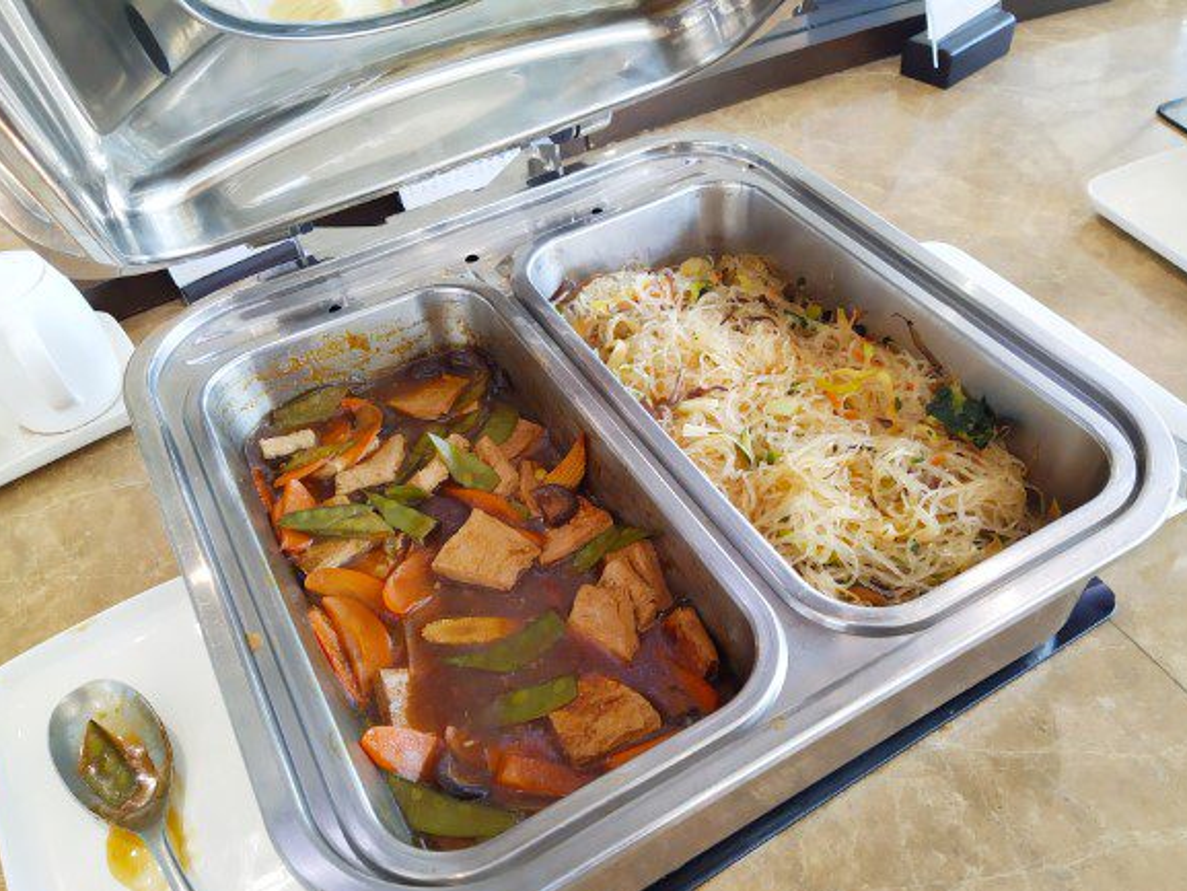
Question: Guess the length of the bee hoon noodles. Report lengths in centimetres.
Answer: approximately 28.8 cm

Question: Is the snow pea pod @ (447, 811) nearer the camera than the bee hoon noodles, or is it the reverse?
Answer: the snow pea pod

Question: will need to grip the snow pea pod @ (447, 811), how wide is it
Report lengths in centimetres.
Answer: approximately 1.9 cm

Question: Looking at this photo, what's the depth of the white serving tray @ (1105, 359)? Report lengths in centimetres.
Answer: approximately 67.5 cm

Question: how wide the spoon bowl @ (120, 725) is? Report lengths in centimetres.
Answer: approximately 6.0 cm

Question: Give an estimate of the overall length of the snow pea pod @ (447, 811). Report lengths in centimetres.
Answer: approximately 5.6 cm

